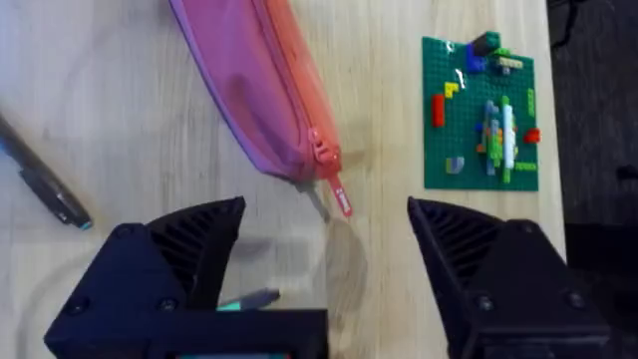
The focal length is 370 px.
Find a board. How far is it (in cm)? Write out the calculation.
Location: (478, 114)
Opposite edges: (480, 36), (482, 190)
Span in pixels = √((482 - 480)² + (190 - 36)²) = 154 px
Physical span ≈ 16.4 cm
Depth = focal length × physical span / span in pixels = 370 × 16.4 / 154 = 39.4 cm
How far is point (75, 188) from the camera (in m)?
0.27
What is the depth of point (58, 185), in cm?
25.9
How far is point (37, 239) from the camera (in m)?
0.26
